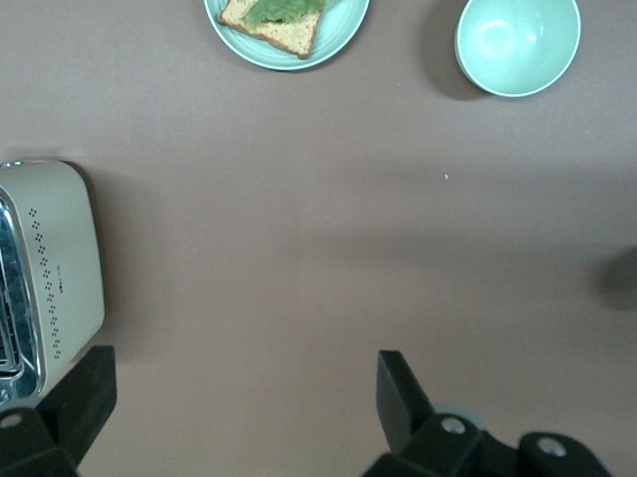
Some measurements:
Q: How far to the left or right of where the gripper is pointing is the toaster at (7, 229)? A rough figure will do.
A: 25 cm to the left or so.
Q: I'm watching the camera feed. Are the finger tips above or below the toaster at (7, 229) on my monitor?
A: In the photo, the finger tips are below the toaster at (7, 229).
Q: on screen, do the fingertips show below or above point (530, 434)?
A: The fingertips appear above point (530, 434) in the 2D image.
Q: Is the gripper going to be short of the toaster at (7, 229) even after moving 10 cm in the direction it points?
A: Yes.
